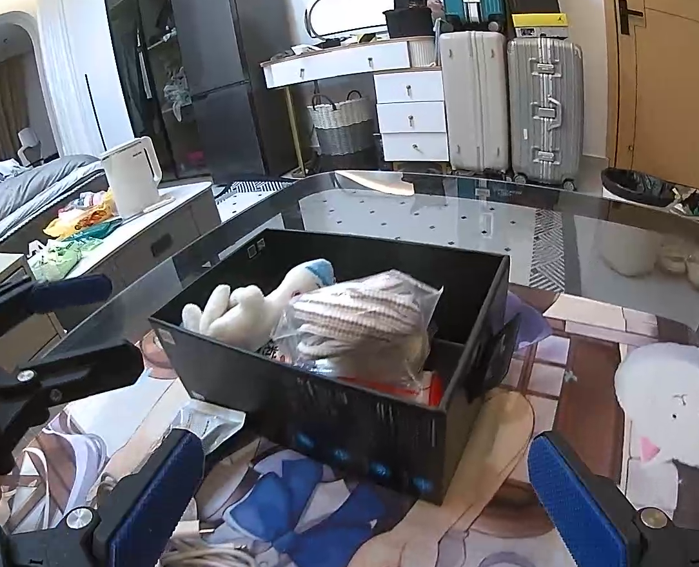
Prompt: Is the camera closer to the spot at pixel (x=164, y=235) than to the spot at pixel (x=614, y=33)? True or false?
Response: true

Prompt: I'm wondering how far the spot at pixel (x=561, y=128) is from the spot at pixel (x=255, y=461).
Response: 1827mm

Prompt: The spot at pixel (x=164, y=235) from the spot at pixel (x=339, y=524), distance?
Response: 1022mm

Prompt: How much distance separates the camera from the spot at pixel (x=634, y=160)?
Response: 1790mm

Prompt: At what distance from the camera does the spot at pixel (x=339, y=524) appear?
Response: 165mm

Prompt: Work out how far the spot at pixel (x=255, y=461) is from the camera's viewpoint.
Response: 204mm

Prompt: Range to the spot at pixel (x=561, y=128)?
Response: 1500mm

